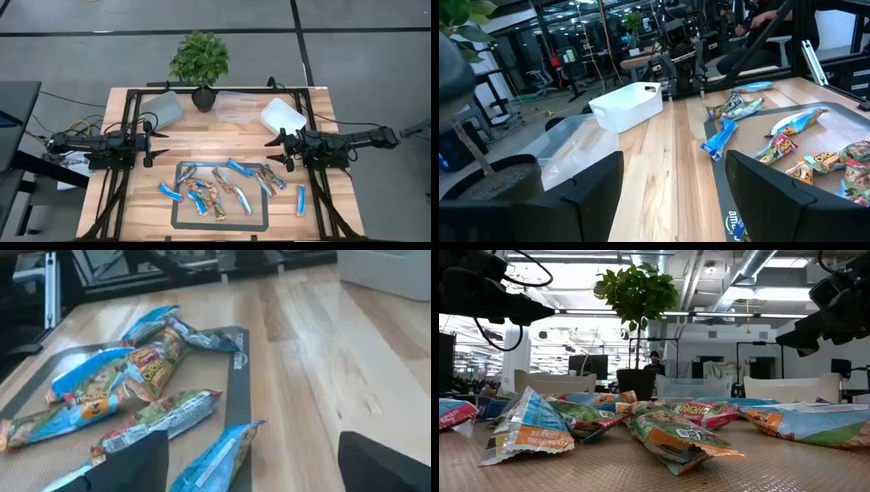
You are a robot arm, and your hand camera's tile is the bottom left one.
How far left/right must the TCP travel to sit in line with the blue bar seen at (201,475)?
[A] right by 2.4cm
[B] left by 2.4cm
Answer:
[B]
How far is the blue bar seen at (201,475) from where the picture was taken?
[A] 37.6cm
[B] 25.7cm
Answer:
[B]
